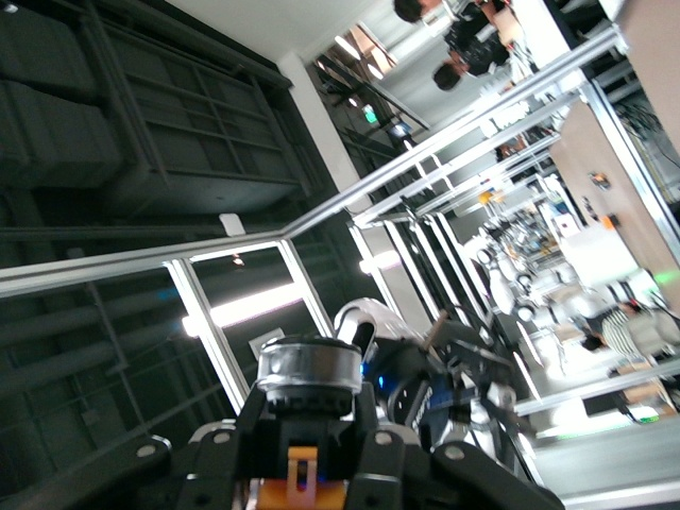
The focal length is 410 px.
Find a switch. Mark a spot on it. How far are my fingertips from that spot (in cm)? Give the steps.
Where the fingertips would meet: at (315, 406), depth ≈ 16.4 cm
Switch: at (306, 398), depth ≈ 13.5 cm
Forward = object depth − fingertip depth = 13.5 − 16.4 = -2.9 cm
Right of the fingertips ≈ -0.1 cm
Down from the fingertips ≈ -1.3 cm
Straight-line distance = √(forward² + right² + down²) = √((-2.9)² + (-0.1)² + (-1.3)²) = 3.2 cm
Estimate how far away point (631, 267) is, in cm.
220.6
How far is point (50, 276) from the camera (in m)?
0.786
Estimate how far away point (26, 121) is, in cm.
264.1
